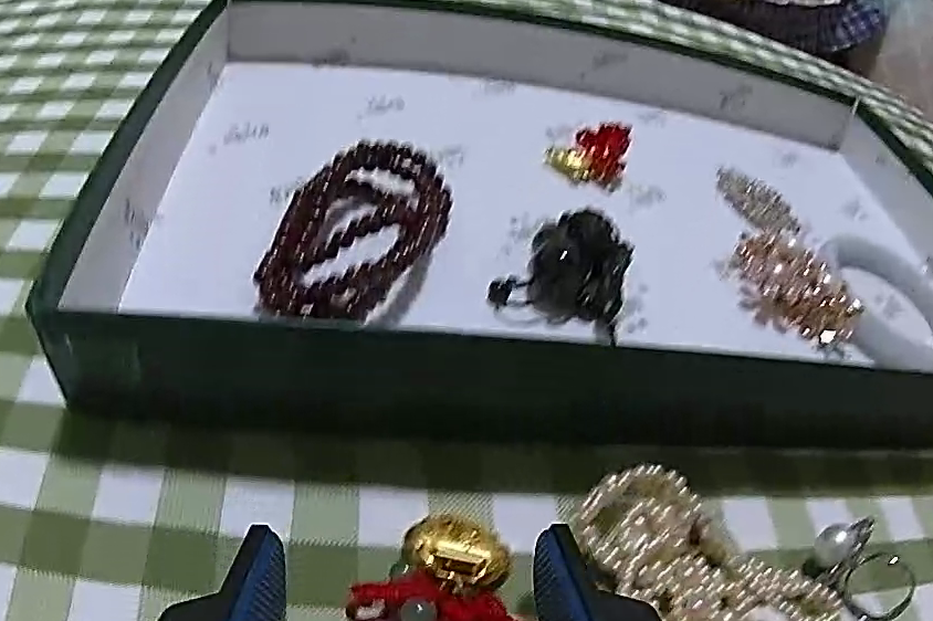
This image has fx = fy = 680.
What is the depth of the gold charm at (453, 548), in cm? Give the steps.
Actual size ≈ 2.1 cm
Opposite edges: (418, 523), (501, 582)
Size in the image = sqrt((501 - 418)^2 + (582 - 523)^2) = 102 px
Depth = focal length * actual size / size in the image = 680 * 2.1 / 102 = 14.0 cm
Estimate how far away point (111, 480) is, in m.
0.14
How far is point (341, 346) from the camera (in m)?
0.13
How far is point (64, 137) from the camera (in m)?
0.23
